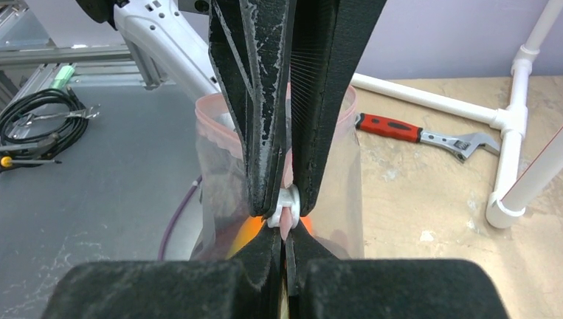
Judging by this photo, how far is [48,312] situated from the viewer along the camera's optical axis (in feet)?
0.10

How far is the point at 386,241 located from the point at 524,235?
18.8 cm

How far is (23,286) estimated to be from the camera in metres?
0.43

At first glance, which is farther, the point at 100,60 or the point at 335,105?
the point at 100,60

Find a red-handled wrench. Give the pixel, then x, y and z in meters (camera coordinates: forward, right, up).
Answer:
(420,133), at (0.532, 0.233, 0.044)

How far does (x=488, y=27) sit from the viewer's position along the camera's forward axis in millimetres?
577

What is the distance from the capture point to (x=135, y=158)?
21.82 inches

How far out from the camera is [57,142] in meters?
0.57

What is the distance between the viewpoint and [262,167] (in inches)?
3.89

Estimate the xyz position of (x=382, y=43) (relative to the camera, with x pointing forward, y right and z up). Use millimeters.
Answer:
(611, 195, 222)

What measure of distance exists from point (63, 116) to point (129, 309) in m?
0.73

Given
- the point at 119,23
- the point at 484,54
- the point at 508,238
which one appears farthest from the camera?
the point at 484,54

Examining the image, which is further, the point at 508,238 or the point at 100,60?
the point at 100,60

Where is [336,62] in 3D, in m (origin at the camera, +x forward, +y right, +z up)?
(0.092, 0.016, 0.028)

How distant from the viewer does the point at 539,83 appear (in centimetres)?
60.4

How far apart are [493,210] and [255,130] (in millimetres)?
438

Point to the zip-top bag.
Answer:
(339,190)

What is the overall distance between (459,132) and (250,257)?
55.9 cm

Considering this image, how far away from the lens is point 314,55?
0.308 ft

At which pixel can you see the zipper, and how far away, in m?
(285,197), 0.106 m
